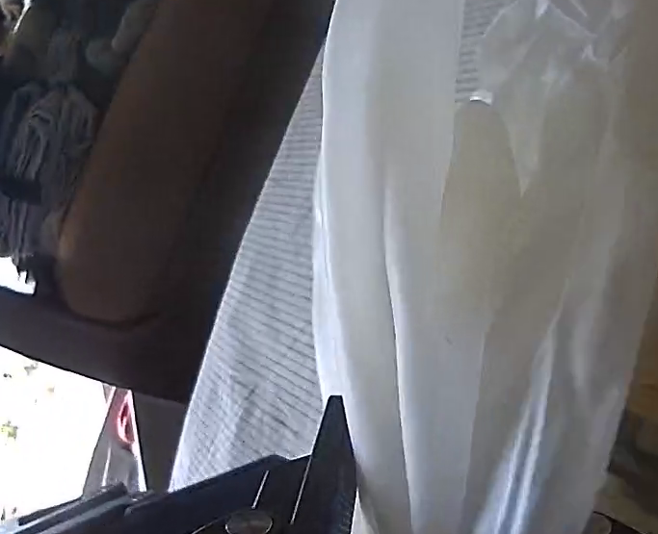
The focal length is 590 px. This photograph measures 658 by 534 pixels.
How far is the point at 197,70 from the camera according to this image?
0.74 meters

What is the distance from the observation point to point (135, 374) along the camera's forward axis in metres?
0.79

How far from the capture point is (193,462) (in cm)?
32.6

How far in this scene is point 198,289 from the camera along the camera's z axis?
795 mm

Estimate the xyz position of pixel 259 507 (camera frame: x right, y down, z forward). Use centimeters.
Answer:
(-1.2, 3.9, 9.0)

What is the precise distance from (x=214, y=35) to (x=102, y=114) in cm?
20.3

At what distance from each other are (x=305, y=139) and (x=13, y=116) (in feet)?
2.13

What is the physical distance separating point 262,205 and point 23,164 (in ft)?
1.90

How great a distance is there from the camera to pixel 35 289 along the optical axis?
2.476ft

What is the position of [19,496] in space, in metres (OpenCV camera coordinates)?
(-1.578, 1.134, 2.527)

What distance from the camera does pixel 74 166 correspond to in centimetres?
77.8

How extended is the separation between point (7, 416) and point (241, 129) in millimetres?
2618

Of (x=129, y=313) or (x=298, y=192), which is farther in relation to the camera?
(x=129, y=313)

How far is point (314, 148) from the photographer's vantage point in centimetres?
31.6

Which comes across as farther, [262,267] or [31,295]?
[31,295]

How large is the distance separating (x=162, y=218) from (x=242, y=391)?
50.7 centimetres

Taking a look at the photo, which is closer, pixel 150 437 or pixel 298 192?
pixel 298 192

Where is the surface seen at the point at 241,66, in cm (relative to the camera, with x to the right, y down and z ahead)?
(-12.2, -26.6, 76.1)

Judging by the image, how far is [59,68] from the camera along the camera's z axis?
0.86 metres

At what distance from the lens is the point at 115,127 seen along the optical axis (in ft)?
2.46

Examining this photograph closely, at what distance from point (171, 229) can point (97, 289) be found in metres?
0.13
